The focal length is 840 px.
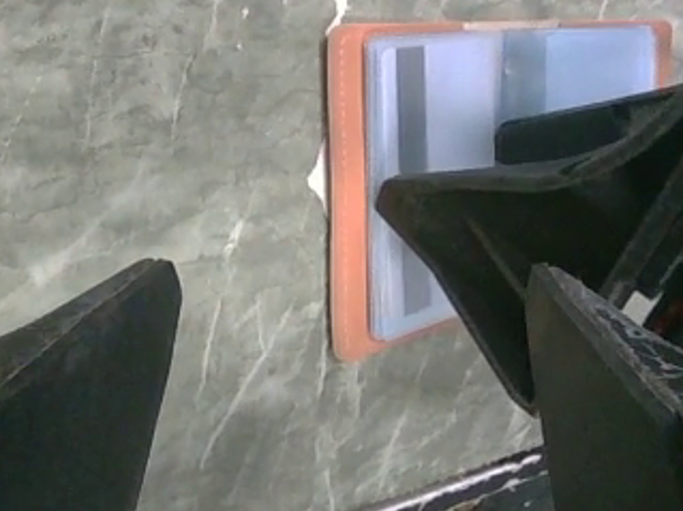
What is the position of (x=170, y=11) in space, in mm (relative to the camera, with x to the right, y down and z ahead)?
(-44, -63, 215)

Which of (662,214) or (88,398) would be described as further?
(662,214)

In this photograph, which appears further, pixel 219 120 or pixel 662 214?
pixel 219 120

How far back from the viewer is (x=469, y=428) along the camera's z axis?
1.047 feet

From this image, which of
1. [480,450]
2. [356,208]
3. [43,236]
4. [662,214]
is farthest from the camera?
[480,450]

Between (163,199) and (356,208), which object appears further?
(356,208)

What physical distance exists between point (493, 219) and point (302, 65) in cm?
7.3

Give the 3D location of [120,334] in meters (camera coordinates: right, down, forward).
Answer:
(-0.031, 0.011, 0.120)

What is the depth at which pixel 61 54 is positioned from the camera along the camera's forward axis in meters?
0.201

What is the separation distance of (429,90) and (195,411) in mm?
123

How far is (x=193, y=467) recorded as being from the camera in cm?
24.9

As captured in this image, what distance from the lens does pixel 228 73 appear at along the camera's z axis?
0.229 metres

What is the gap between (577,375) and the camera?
0.112m

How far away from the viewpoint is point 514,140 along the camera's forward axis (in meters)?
0.283

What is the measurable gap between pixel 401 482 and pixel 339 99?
0.139m

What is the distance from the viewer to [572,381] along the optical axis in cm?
11.5

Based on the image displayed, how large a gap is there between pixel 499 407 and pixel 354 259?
102mm

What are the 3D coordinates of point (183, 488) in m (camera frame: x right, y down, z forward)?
(-0.045, 0.066, 0.249)

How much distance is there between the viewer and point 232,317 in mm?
246

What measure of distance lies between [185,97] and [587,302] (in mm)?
137

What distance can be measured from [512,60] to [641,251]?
0.133 metres

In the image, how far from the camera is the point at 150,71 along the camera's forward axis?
21.6 cm

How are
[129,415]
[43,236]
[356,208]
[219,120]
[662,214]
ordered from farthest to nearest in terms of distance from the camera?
[356,208]
[219,120]
[43,236]
[662,214]
[129,415]
